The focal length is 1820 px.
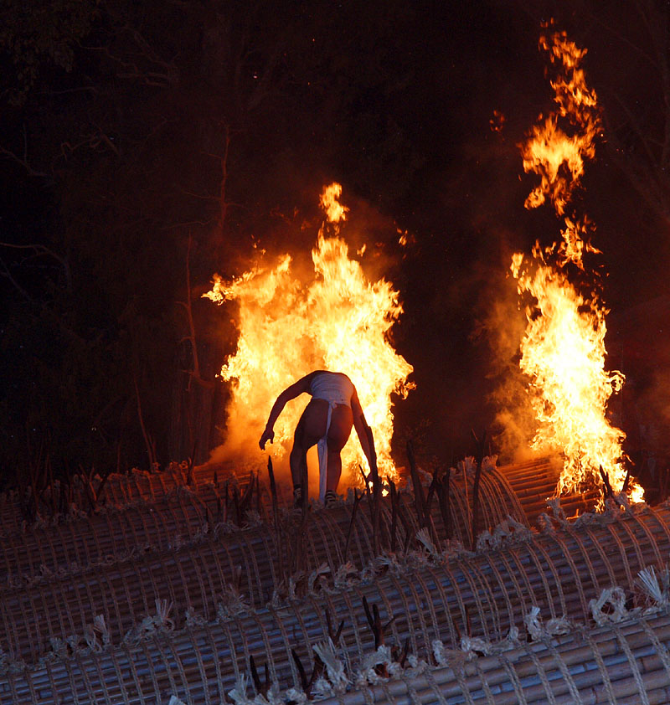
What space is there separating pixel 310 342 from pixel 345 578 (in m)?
11.5

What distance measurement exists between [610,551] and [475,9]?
12.8m

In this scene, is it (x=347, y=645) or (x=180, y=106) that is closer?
(x=347, y=645)

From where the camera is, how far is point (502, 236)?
66.5ft

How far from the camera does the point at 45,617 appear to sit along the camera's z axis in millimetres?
8008

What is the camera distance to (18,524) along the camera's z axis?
11094mm

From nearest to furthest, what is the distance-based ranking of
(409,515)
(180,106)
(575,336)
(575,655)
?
(575,655), (409,515), (575,336), (180,106)

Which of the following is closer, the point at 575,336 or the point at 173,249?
the point at 575,336

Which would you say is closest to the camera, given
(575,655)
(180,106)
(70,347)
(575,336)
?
(575,655)

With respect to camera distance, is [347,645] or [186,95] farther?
[186,95]

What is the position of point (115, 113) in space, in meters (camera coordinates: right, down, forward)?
(-2.65, -2.89, 22.06)

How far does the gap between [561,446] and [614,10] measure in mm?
6600

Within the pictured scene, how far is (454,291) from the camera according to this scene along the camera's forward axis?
68.3 ft

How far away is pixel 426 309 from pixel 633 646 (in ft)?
55.7

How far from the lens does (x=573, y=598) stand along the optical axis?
6.78 meters

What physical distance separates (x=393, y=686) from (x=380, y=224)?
16.0 metres

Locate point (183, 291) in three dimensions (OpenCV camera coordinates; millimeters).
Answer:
(-1558, -626, 18797)

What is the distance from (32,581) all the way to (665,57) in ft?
30.8

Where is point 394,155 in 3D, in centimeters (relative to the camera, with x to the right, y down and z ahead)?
(67, -220, 2039)

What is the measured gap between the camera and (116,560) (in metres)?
9.01

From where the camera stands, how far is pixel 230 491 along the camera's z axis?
483 inches

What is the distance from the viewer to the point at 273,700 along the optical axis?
455cm

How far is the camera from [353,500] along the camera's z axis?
32.0 feet
